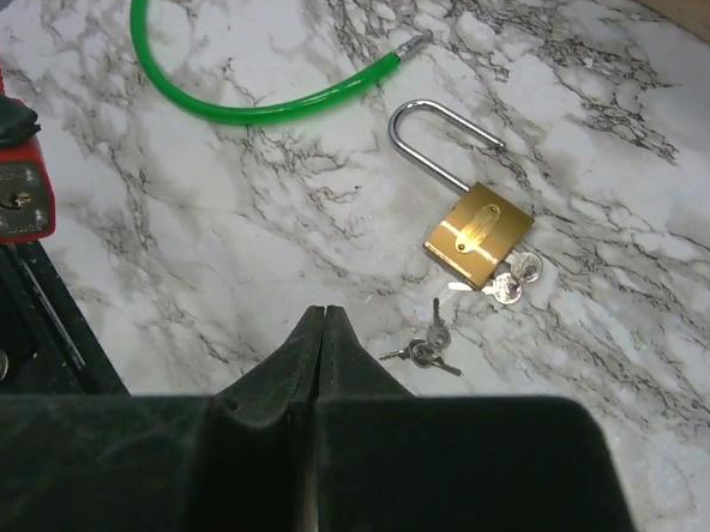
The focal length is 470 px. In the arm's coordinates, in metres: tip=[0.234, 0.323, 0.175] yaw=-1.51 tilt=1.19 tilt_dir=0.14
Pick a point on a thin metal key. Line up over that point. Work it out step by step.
Thin metal key: at (437, 336)
Spot straight below the gripper: (390, 361)
Error right in the picture ≈ 0.031 m
Error up in the picture ≈ 0.014 m
Picture right, in the arm's axes = (cos(yaw), sin(yaw)) = (cos(-1.51), sin(-1.51)) = (0.061, -0.998)
Picture up, in the arm's axes = (-sin(yaw), cos(yaw)) = (0.998, 0.061)
Move = error right × picture right + error up × picture up = 0.031 × (0.061, -0.998) + 0.014 × (0.998, 0.061) = (0.016, -0.030) m
Goal = tip + move = (0.234, 0.323) + (0.016, -0.030) = (0.250, 0.293) m
Length of the move = √(0.016² + (-0.030)²) = 0.034 m
Already lined up (within 0.02 m)? 0.034 ≥ 0.02, so no
